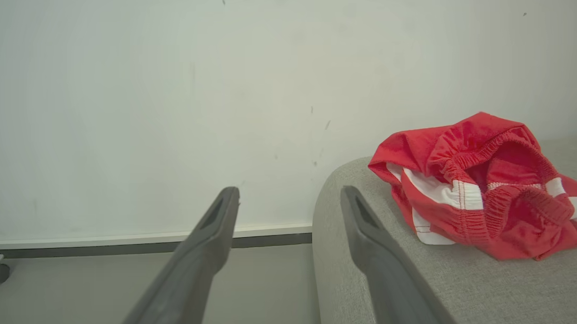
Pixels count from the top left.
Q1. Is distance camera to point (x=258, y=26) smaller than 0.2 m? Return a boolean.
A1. false

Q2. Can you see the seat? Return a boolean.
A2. true

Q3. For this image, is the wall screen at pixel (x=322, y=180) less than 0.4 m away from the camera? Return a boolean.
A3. wall screen not visible

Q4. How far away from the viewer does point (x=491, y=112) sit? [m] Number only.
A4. 0.540

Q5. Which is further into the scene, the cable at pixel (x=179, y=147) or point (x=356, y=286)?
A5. not found

